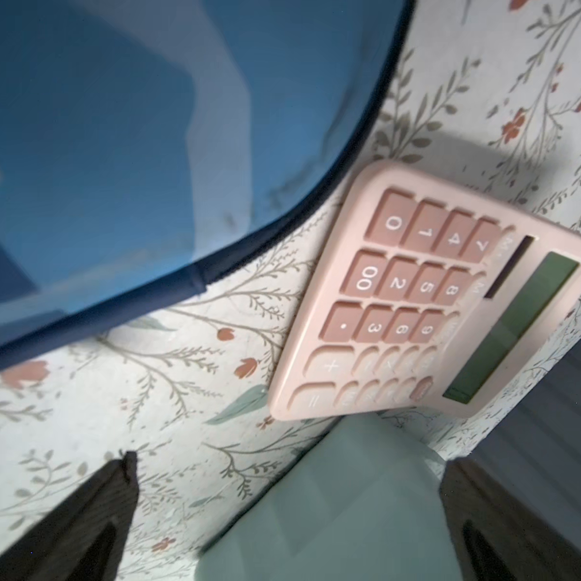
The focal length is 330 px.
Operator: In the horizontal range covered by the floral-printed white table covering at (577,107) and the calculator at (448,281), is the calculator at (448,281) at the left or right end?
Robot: left
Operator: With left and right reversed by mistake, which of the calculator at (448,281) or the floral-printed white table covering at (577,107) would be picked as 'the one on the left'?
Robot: the floral-printed white table covering
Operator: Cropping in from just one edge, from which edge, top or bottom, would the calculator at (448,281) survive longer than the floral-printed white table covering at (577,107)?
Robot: top
